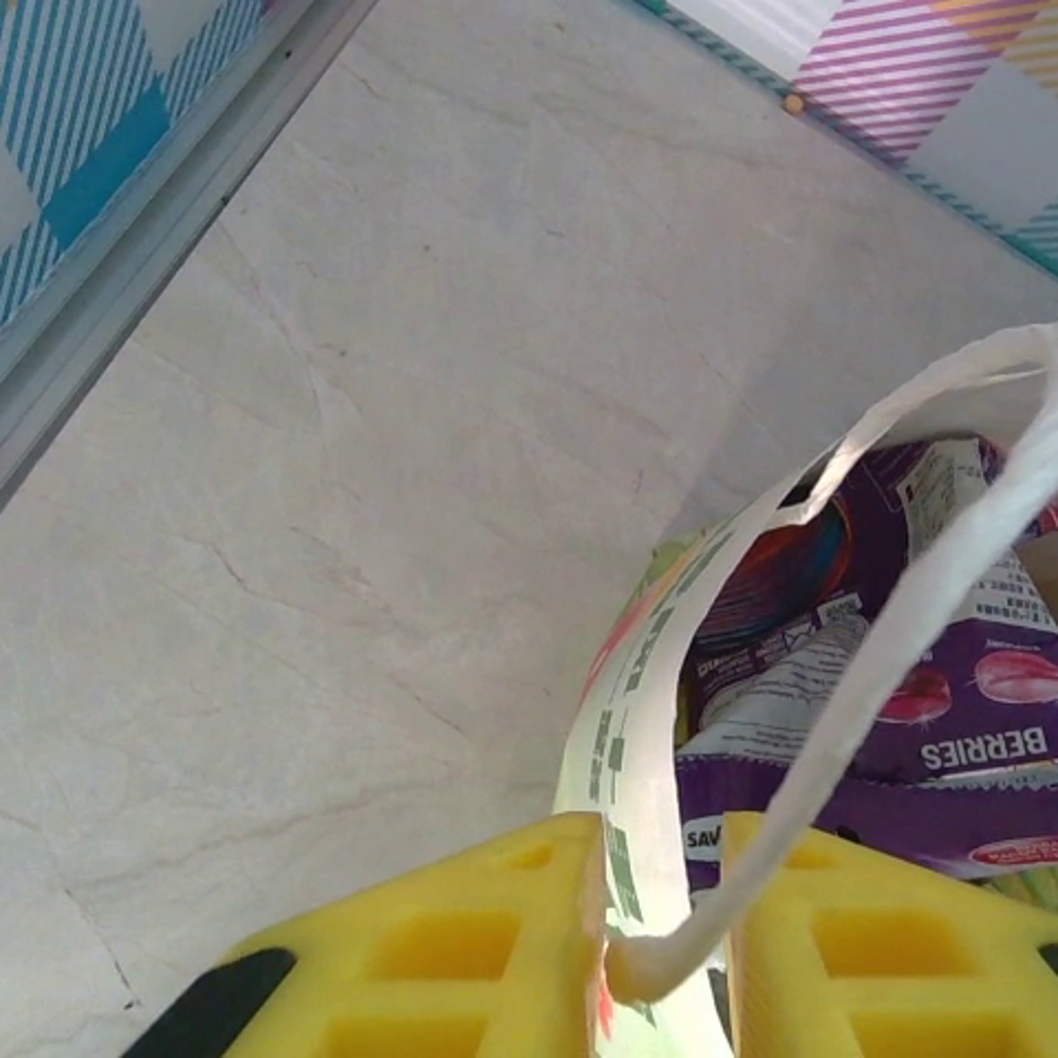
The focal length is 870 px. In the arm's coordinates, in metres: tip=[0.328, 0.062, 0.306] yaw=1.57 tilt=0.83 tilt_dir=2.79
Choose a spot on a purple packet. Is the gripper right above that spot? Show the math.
Purple packet: pixel (1001, 728)
Going straight down, the gripper lands at: (414, 827)
Gap right in the image ≈ 0.087 m
Gap up in the image ≈ 0.020 m
Image right, in the arm's axes = (cos(yaw), sin(yaw)) = (cos(1.57), sin(1.57)) = (0.001, 1.000)
Image up, in the arm's axes = (-sin(yaw), cos(yaw)) = (-1.000, 0.001)
Move = gap right × image right + gap up × image up = 0.087 × (0.001, 1.000) + 0.020 × (-1.000, 0.001) = (-0.020, 0.087) m
Goal = tip + move = (0.328, 0.062) + (-0.020, 0.087) = (0.308, 0.149) m
Distance to move = √((-0.020)² + 0.087²) = 0.089 m
Lined up (within 0.02 m)? 0.089 ≥ 0.02, so no
